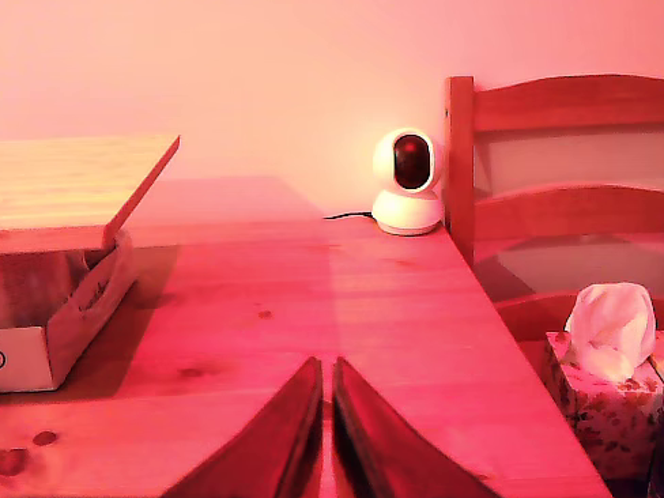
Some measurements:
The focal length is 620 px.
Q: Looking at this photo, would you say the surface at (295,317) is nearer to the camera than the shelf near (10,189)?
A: No.
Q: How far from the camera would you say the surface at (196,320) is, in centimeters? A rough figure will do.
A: 56 cm.
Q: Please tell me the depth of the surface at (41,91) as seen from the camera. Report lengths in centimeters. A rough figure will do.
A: 72 cm.
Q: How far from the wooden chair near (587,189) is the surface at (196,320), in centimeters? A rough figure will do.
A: 59 cm.
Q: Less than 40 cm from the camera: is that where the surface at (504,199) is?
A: No.
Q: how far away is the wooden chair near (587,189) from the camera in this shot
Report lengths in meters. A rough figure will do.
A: 0.88 m.
